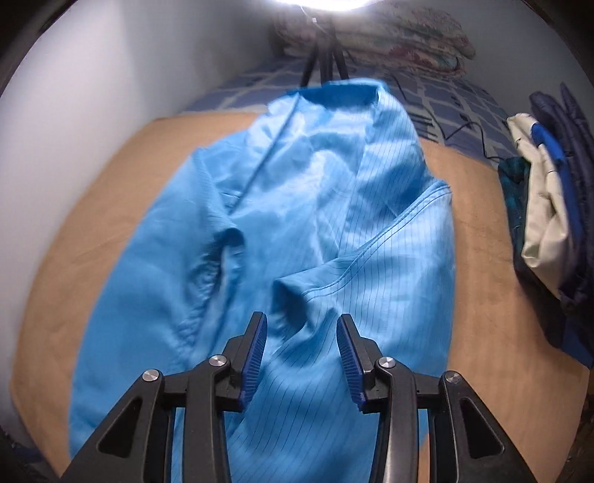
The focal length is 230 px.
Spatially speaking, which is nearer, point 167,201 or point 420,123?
point 167,201

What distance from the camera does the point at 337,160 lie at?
0.744 feet

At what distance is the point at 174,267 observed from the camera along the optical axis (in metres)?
0.178

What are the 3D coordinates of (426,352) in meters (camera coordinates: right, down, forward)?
(0.078, 0.060, 0.114)

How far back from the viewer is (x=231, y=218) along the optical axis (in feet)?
0.656

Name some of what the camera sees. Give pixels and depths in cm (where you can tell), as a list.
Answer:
- white wall [74, 111]
- blue checked sheet [445, 108]: 37.3 cm

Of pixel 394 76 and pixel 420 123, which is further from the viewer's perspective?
pixel 394 76

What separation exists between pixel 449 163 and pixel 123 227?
42.8 cm

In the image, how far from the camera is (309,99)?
0.283 meters

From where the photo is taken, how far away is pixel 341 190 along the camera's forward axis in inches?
8.19

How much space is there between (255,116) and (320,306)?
0.309 metres

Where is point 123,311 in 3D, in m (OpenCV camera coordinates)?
(-0.158, 0.051, 0.156)

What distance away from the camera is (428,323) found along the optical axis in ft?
0.386

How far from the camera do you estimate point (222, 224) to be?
189 millimetres

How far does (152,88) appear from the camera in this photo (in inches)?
12.99

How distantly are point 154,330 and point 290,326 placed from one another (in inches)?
4.45

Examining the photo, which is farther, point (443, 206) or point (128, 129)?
point (128, 129)

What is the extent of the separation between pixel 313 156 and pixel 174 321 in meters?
0.214
